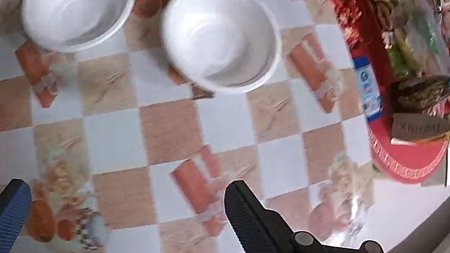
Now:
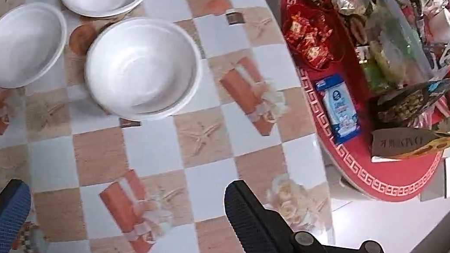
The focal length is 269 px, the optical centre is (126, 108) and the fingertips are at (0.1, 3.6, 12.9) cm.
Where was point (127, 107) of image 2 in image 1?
[201, 77]
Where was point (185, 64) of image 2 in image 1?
[262, 35]
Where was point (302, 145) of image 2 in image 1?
[357, 124]
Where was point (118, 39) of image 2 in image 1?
[193, 2]
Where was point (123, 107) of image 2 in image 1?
[202, 77]
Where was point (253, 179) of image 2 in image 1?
[316, 155]
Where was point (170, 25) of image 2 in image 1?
out of view
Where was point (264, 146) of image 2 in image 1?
[327, 124]
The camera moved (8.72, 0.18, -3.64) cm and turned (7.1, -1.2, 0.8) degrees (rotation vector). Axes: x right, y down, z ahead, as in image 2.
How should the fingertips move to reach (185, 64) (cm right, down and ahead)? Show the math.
In image 1: (262, 35)
Lens distortion: too large to triangulate
Estimated depth ~ 31.5 cm
Right of the camera ~ 7.1 cm
Down from the camera ~ -5.3 cm
From the fingertips = (right, down, depth) - fingertips = (7.1, -5.3, 31.5) - (0.1, 3.6, 12.9) = (7.0, -8.9, 18.6) cm
Would closing now pinch that exact spot? no
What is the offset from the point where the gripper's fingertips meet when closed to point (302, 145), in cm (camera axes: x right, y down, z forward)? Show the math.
In image 1: (357, 124)
Lens distortion: too large to triangulate
Estimated depth ~ 28.3 cm
Right of the camera ~ 22.1 cm
Down from the camera ~ 4.6 cm
From the fingertips = (right, down, depth) - fingertips = (22.1, 4.6, 28.3) - (0.1, 3.6, 12.9) = (22.0, 1.0, 15.4) cm
Would closing now pinch that exact spot? no
